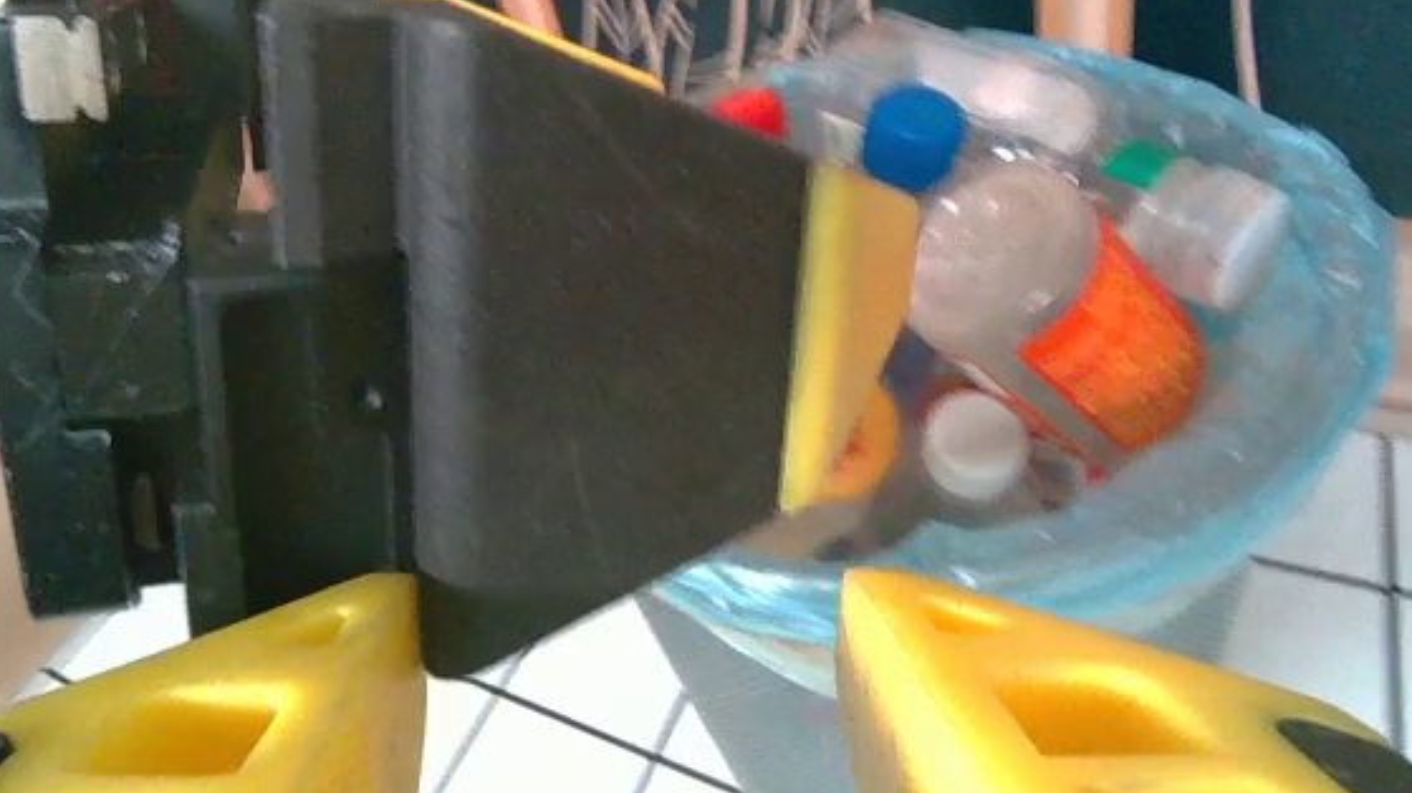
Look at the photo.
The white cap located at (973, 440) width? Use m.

The white cap located at (973, 440): about 0.034m.

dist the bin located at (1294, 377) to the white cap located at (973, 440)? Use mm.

It comes to 92mm.

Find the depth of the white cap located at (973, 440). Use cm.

About 30.9cm from the camera.

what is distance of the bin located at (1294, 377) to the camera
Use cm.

Roughly 24.0cm from the viewpoint.

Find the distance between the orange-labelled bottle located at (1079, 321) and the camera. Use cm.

That's 27.3cm.

